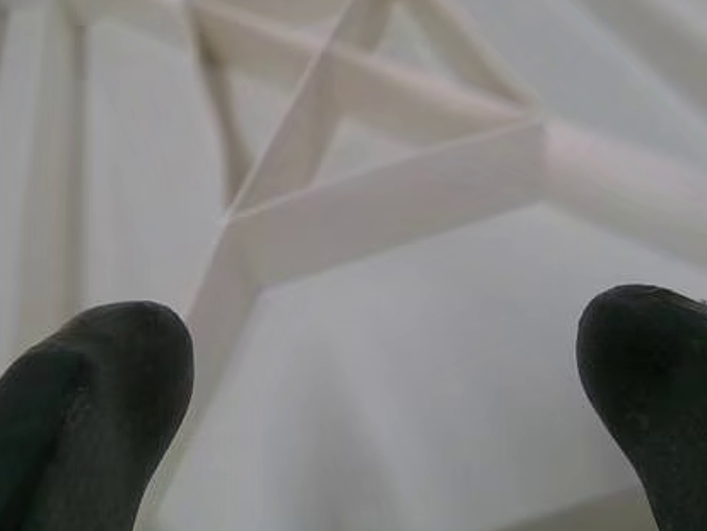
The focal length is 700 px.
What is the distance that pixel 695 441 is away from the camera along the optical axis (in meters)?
0.08

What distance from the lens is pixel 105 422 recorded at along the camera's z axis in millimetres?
73

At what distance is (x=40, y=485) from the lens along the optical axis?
5.9cm

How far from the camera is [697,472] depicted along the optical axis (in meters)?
0.08

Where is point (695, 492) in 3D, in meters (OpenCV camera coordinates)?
(0.038, 0.025, 0.078)

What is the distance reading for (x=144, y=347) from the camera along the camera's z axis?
0.09m

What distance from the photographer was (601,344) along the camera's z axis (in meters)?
0.10

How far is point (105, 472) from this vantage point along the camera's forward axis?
0.07m

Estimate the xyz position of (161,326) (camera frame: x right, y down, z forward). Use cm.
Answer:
(-2.7, 0.9, 9.6)

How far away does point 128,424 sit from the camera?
0.266 feet

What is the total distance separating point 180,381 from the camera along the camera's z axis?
0.324 feet
